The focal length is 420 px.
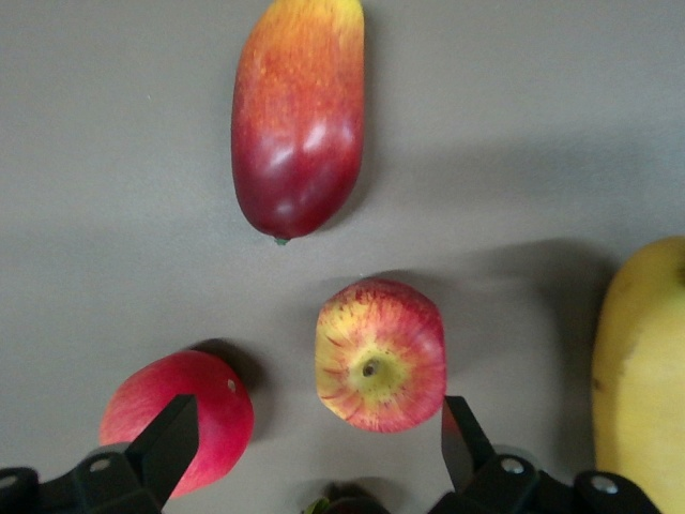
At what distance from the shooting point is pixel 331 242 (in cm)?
24.5

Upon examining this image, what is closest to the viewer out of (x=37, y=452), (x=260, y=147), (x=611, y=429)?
(x=260, y=147)

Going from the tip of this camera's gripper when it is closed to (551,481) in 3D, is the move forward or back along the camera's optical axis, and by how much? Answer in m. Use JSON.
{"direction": "back", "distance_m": 0.058}

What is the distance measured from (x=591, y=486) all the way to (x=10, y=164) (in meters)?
0.344

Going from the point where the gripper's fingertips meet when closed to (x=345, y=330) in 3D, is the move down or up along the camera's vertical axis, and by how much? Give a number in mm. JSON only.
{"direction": "up", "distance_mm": 32}

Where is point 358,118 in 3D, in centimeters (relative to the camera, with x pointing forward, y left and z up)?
(19.3, -0.6, 6.7)

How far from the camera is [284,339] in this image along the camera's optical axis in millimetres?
258

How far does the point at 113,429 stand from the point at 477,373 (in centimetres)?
20.0

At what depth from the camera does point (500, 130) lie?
22.1cm

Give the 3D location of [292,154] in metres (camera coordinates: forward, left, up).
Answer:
(0.183, 0.024, 0.047)

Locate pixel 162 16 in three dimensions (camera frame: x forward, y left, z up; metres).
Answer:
(0.239, 0.107, 0.142)

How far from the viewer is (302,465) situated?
10.64 inches

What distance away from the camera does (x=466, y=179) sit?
228 millimetres

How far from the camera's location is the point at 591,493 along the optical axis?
93 mm

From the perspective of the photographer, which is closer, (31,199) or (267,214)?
(267,214)

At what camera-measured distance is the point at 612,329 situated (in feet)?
0.660

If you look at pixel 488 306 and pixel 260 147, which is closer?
pixel 260 147

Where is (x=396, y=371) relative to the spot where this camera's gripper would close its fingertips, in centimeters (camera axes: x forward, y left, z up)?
(2.2, -3.3, 1.3)

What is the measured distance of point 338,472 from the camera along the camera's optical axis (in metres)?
0.267

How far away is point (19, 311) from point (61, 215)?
77mm

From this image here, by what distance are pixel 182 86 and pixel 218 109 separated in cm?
2.6

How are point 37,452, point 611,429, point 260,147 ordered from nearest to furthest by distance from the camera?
point 260,147 < point 611,429 < point 37,452

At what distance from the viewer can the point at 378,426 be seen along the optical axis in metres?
0.192

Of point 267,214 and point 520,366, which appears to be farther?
point 520,366

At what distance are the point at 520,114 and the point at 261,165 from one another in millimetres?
139

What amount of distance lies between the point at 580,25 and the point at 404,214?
0.130 m

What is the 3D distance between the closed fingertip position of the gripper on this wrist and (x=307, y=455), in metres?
0.123
